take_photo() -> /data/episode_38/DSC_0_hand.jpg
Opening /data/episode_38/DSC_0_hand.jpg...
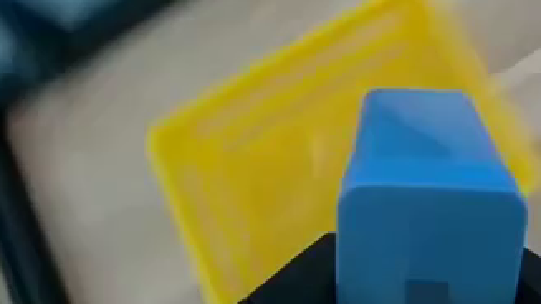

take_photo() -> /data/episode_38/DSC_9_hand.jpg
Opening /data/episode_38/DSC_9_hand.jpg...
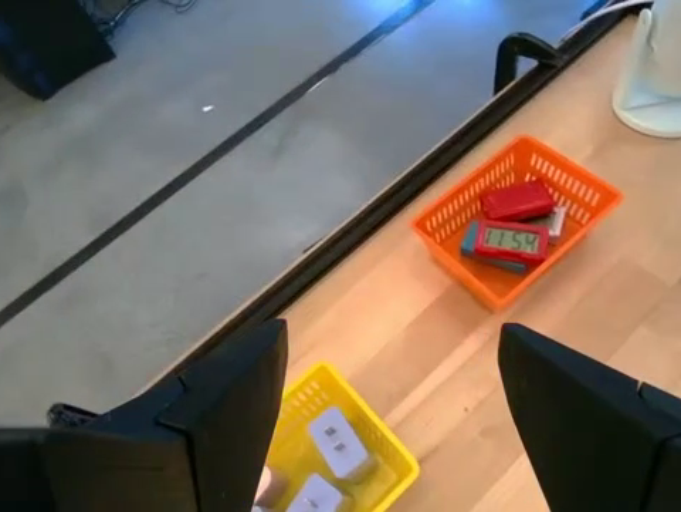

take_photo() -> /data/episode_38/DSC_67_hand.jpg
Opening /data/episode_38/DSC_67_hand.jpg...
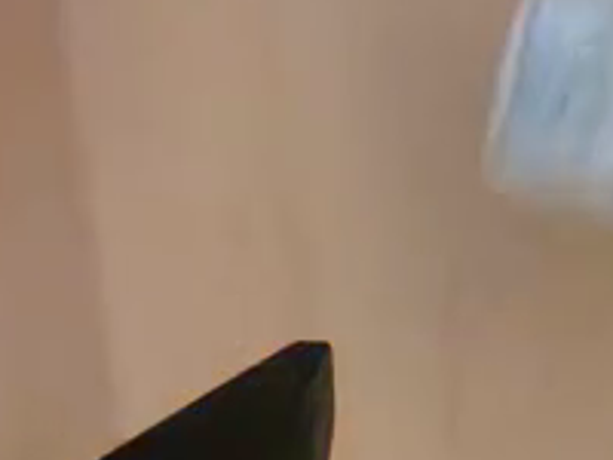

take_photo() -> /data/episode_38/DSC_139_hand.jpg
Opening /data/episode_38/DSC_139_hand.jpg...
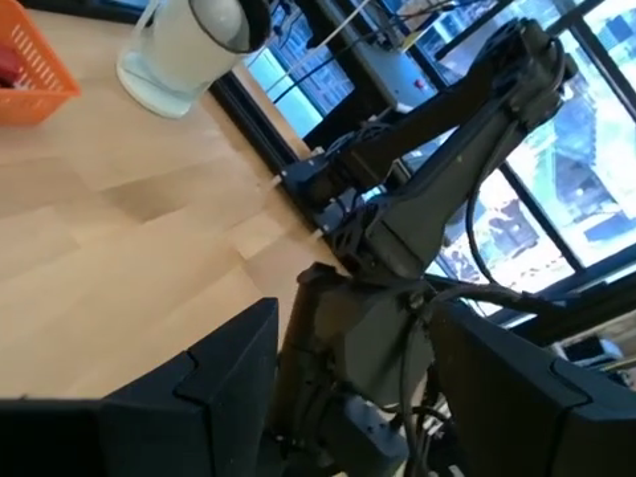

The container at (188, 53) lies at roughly 48.6 centimeters from the camera.
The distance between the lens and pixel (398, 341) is 25.8 centimeters.
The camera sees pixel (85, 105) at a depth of 47.7 centimeters.
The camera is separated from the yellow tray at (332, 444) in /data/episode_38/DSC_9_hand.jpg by 33.2 centimeters.
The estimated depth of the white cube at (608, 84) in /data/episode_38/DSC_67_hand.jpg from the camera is 14.7 centimeters.
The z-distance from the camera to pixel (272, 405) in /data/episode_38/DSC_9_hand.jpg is 9.3 centimeters.
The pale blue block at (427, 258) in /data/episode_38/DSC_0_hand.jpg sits 7.6 centimeters from the camera.
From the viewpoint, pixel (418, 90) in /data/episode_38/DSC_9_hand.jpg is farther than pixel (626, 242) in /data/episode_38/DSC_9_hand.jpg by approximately 144.0 centimeters.
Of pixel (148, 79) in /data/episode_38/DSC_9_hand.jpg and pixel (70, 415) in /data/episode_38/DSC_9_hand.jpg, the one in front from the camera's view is pixel (70, 415) in /data/episode_38/DSC_9_hand.jpg.
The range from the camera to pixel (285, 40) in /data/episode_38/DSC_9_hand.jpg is 222.6 centimeters.
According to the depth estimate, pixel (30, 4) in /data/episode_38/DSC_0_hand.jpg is 34.6 centimeters from the camera.
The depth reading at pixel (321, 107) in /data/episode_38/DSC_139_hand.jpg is 110.0 centimeters.
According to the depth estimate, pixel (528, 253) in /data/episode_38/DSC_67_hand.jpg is 19.1 centimeters from the camera.
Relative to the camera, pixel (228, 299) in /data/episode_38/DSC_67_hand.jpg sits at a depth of 21.3 centimeters.
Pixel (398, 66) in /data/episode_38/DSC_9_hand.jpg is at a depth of 197.2 centimeters.
